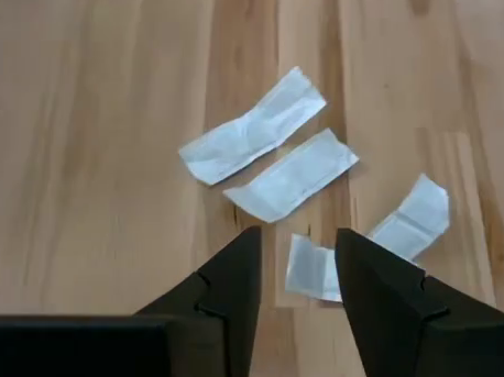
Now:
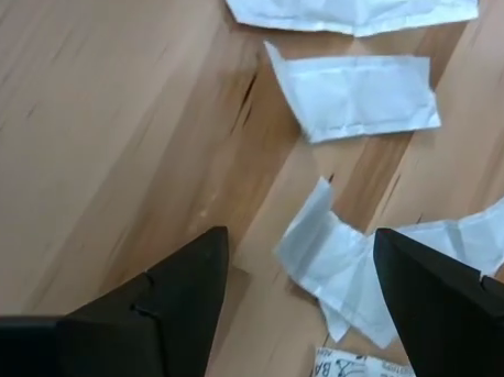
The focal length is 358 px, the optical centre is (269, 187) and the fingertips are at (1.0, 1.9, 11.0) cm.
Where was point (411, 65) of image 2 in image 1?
[319, 139]
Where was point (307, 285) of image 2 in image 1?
[329, 297]
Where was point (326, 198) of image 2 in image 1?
[305, 243]
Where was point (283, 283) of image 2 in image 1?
[315, 303]
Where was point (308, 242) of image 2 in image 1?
[314, 272]
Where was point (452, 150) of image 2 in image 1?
[384, 164]
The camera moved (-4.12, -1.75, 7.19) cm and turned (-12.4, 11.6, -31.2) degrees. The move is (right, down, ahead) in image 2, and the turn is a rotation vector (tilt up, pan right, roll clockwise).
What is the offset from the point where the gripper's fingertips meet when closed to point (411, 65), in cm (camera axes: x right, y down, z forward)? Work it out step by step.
In image 1: (319, 139)
Lens distortion: small
Without the rotation = (319, 139) rotated by (12.4, -11.6, 31.2) degrees = (289, 77)
Parallax in x = 289 - 411 = -122 px
Pixels from centre = 289 - 269 = 20 px
Depth = (focal length * move right - pixels from centre * move ahead) / parallax = (358 * (-4.12) - 20 * 7.19) / (-122) = (-1474.96 - 143.8) / (-122) = -1618.76 / (-122) = 13.3 cm
Right of the camera = (x - centre x) * depth / focal length = (411 - 269) * 13.3 / 358 = 5.3 cm
Down from the camera = (y - centre y) * depth / focal length = (65 - 187) * 13.3 / 358 = -4.5 cm
From the fingertips = (right, down, depth) - fingertips = (5.3, -4.5, 13.3) - (1.0, 1.9, 11.0) = (4.3, -6.4, 2.3) cm
Would the fingertips close on that exact spot? no
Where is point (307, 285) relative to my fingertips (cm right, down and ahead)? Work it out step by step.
In image 1: (329, 297)
Lens distortion: small
Without the rotation = (329, 297) rotated by (12.4, -11.6, 31.2) degrees = (216, 215)
Parallax in x = 216 - 307 = -91 px
Pixels from centre = 216 - 269 = -53 px
Depth = (focal length * move right - pixels from centre * move ahead) / parallax = (358 * (-4.12) - (-53) * 7.19) / (-91) = (-1474.96 - (-381.07)) / (-91) = -1093.89 / (-91) = 12.0 cm
Right of the camera = (x - centre x) * depth / focal length = (307 - 269) * 12.0 / 358 = 1.3 cm
Down from the camera = (y - centre y) * depth / focal length = (285 - 187) * 12.0 / 358 = 3.3 cm
From the fingertips = (right, down, depth) - fingertips = (1.3, 3.3, 12.0) - (1.0, 1.9, 11.0) = (0.3, 1.4, 1.0) cm
Would the fingertips close on that exact spot? maybe
